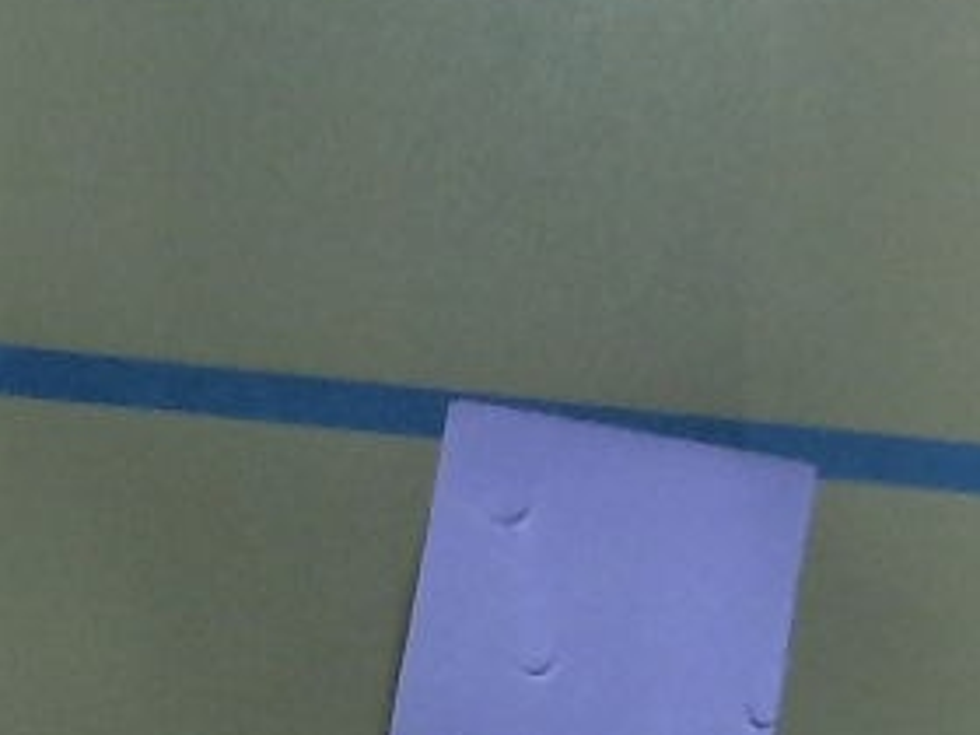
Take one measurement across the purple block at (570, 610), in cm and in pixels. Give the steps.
Physical span ~ 6.0 cm
Endpoints: (416, 583), (785, 649)
Span in pixels = sqrt((785 - 416)**2 + (649 - 583)**2) = 375 px
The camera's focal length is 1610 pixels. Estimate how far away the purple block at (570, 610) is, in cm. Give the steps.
Distance = focal length * physical span / span in pixels = 1610 * 6.0 / 375 = 25.8 cm
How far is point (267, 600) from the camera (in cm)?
31.8
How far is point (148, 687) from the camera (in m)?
0.317
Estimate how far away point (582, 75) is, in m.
0.327
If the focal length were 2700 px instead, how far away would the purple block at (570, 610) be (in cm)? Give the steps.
Distance = focal length * physical span / span in pixels = 2700 * 6.0 / 375 = 43.2 cm
